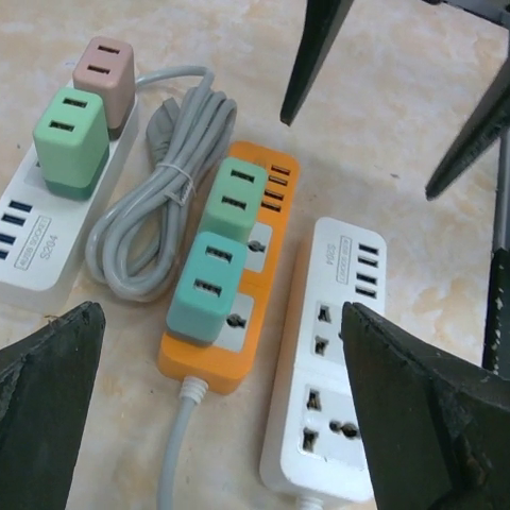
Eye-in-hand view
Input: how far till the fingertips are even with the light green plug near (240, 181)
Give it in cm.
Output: The axial distance from the jaws to the light green plug near (240, 181) is 9.7 cm.
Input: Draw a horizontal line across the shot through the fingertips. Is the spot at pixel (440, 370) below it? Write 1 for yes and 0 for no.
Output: 1.
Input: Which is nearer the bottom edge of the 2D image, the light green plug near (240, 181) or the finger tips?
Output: The finger tips are closer to the bottom edge than the light green plug near (240, 181).
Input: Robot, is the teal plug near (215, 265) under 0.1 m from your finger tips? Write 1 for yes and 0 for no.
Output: 1
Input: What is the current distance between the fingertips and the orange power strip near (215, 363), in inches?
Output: The gap from the gripper tips to the orange power strip near (215, 363) is around 3.5 in.
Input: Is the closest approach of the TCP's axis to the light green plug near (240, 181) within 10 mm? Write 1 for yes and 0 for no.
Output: 0
